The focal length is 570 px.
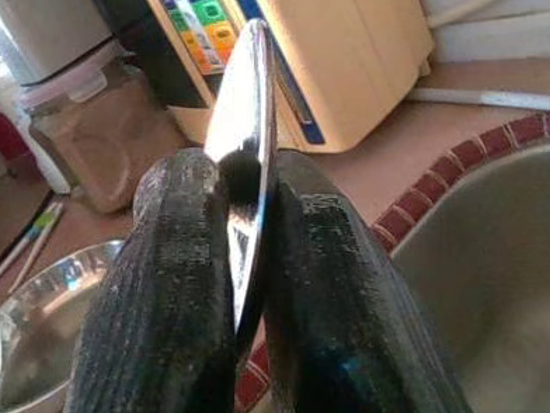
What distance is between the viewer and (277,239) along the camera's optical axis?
73 mm

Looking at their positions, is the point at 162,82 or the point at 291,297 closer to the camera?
the point at 291,297

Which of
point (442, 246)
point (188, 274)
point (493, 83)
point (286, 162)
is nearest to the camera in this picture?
point (188, 274)

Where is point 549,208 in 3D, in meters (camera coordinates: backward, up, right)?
(-0.390, 0.000, 0.179)

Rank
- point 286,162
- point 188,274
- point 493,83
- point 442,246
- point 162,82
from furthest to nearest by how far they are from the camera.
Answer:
point 162,82 > point 493,83 > point 442,246 > point 286,162 > point 188,274

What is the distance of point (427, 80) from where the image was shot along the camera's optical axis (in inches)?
19.22

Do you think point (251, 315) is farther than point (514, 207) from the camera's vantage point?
No

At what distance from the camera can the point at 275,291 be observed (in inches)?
2.77

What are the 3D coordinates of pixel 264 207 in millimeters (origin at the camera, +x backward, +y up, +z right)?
(-76, 0, -2)

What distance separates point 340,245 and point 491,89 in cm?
41.1

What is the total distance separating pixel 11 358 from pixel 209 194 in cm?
35.7

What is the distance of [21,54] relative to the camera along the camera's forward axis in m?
0.499

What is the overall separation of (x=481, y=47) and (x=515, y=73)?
0.044 metres

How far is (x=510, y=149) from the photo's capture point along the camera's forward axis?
38.5cm

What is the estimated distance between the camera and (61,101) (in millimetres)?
501

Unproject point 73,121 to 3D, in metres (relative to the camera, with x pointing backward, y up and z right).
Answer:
(-0.499, 0.079, -0.187)

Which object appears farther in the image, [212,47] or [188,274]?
[212,47]

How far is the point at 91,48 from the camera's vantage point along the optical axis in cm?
52.7

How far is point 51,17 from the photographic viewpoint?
0.498 m

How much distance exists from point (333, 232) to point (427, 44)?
0.447 m

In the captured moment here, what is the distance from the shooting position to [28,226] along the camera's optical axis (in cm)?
63.1

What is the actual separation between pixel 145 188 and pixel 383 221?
307mm
